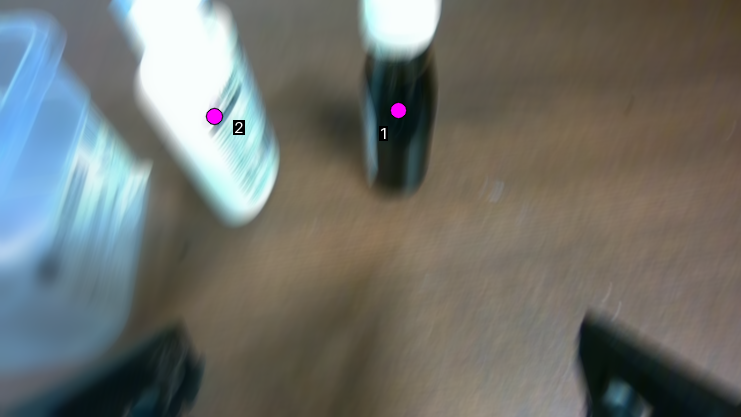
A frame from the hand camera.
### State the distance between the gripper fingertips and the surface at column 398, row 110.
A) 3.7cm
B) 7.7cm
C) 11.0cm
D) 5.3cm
C

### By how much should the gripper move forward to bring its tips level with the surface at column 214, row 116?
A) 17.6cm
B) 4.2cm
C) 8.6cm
C

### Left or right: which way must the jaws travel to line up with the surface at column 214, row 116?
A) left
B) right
A

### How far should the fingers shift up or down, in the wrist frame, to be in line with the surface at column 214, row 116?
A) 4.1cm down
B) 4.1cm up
B

